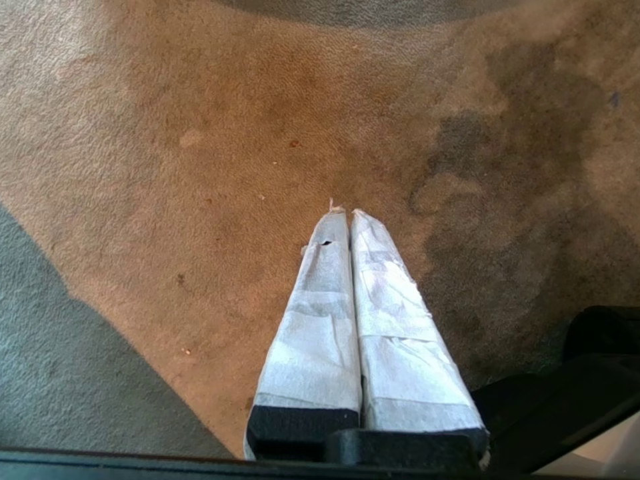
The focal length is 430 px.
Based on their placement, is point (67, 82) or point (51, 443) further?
point (51, 443)

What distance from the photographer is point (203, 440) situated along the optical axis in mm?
568

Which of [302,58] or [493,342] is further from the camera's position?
[493,342]

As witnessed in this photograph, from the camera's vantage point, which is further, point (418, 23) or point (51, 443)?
point (51, 443)

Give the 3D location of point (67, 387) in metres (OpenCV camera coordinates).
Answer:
(-0.338, 0.197, 0.558)

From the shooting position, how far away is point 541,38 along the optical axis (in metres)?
0.49

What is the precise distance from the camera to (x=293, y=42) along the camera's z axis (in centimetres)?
49.7

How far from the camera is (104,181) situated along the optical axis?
1.698ft

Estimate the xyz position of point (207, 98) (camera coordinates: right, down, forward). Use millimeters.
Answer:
(-133, -166, 505)

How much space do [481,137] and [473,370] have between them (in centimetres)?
29.1

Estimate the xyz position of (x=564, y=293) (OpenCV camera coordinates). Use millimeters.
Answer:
(301, 66, 538)

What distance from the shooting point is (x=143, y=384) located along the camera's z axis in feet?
1.82

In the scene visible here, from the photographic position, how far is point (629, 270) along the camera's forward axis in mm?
534

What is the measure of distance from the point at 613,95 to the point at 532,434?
1.305 feet

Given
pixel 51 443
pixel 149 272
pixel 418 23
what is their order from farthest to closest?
1. pixel 51 443
2. pixel 149 272
3. pixel 418 23

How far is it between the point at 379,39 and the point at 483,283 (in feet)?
1.03

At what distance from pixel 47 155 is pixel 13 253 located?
0.441 ft

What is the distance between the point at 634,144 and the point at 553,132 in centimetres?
9.6

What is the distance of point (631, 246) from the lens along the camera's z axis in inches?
20.85

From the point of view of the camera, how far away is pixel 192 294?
0.54 metres

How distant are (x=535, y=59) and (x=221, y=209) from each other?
0.40 metres

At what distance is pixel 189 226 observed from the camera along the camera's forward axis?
1.723 feet

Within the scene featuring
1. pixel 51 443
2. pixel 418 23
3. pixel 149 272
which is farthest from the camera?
pixel 51 443
